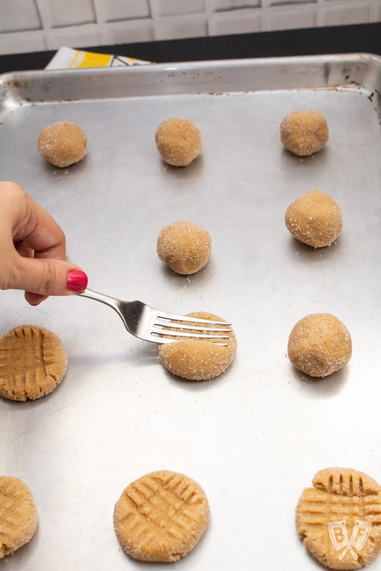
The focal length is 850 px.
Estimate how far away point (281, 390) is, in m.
0.496
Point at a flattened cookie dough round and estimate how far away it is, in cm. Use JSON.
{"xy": [160, 517], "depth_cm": 44.8}
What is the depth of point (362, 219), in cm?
56.7
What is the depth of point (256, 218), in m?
0.576
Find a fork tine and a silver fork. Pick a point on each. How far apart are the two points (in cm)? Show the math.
Fork tine: pixel (188, 318), depth ≈ 51.2 cm
Silver fork: pixel (158, 321), depth ≈ 51.5 cm
Gap in the image plane ≈ 1.8 cm
Depth gap = 51.5 - 51.2 = 0.3 cm
Straight-line distance = √(gap in the image plane² + depth gap²) = √(1.8² + 0.3²) = 1.8 cm
